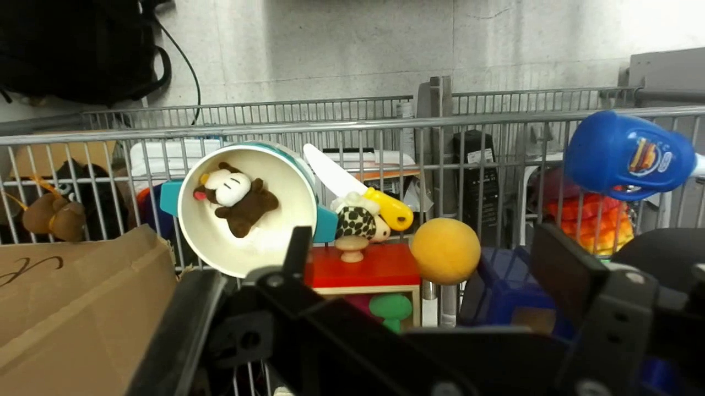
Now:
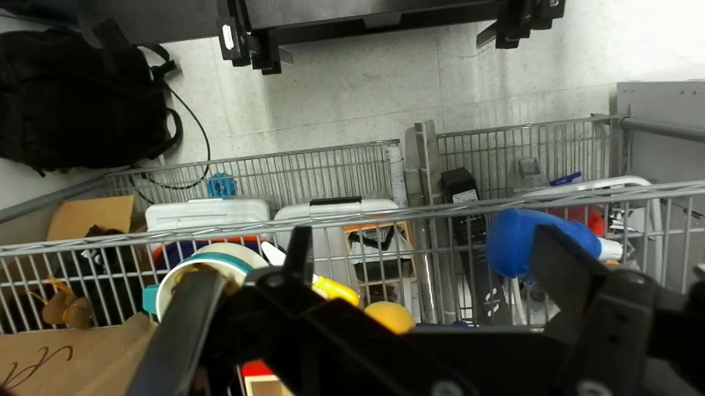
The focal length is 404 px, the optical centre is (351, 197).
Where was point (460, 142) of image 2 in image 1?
[474, 103]
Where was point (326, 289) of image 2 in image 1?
[377, 200]
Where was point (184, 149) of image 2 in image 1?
[171, 95]
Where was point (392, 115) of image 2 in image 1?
[401, 74]
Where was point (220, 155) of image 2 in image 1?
[212, 103]
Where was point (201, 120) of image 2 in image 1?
[193, 64]
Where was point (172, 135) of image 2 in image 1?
[158, 77]
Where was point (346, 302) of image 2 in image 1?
on the gripper
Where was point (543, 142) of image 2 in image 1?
[557, 108]
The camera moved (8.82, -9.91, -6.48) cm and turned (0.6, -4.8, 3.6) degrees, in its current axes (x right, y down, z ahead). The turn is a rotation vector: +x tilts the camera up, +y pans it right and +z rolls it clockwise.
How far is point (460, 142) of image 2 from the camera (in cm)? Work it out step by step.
In image 1: (474, 103)
Lens distortion: small
With the camera's turn undone = (474, 103) rotated by (-0.6, 4.8, -3.6) degrees = (505, 96)
Parallax in y = 96 - 142 = -46 px
Pixels from centre = 96 - 197 = -101 px
Depth = (focal length * move down - pixels from centre * move ahead) / parallax = (404 * (-9.91) - (-101) * (-6.48)) / (-46) = (-4003.64 - 654.48) / (-46) = -4658.12 / (-46) = 101.3 cm
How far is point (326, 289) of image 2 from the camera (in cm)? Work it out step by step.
In image 1: (377, 200)
Lens distortion: small
With the camera's turn undone = (377, 200) rotated by (-0.6, 4.8, -3.6) degrees = (412, 202)
Parallax in y = 202 - 289 = -87 px
Pixels from centre = 202 - 197 = 5 px
Depth = (focal length * move down - pixels from centre * move ahead) / parallax = (404 * (-9.91) - 5 * (-6.48)) / (-87) = (-4003.64 - (-32.4)) / (-87) = -3971.24 / (-87) = 45.6 cm
